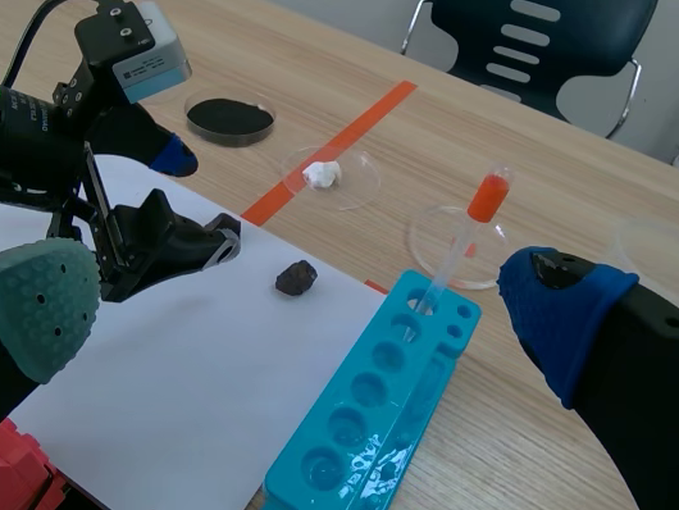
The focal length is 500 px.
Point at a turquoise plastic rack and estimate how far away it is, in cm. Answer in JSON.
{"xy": [359, 496], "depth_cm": 21.1}
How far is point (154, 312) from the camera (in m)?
0.332
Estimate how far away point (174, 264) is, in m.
0.266
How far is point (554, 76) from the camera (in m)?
1.219
